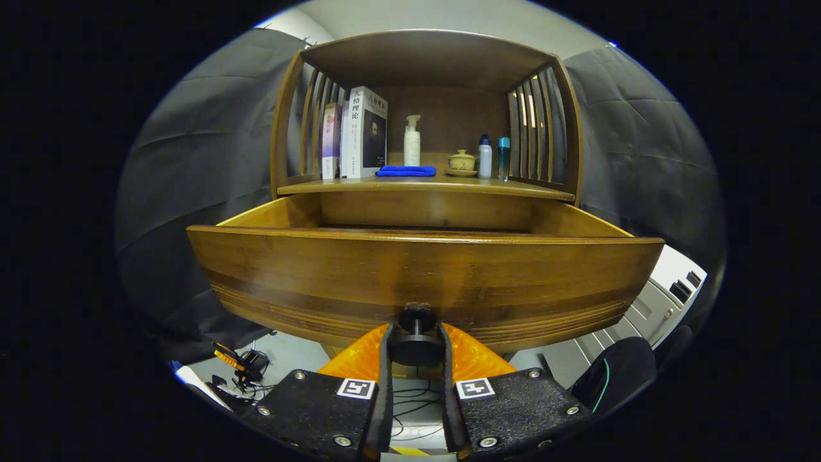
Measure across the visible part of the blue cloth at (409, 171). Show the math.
Physical size ≈ 13.9 cm
Opposite edges: (378, 171), (435, 171)
Size in pixels = 435 − 378 = 57 px
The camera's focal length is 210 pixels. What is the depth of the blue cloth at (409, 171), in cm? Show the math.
Depth = focal length × physical size / size in pixels = 210 × 13.9 / 57 = 51.2 cm
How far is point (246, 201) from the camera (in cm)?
68.6
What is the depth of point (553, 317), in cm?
14.9
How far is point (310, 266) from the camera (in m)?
0.141
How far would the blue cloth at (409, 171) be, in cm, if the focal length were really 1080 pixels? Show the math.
Depth = focal length × physical size / size in pixels = 1080 × 13.9 / 57 = 263.4 cm
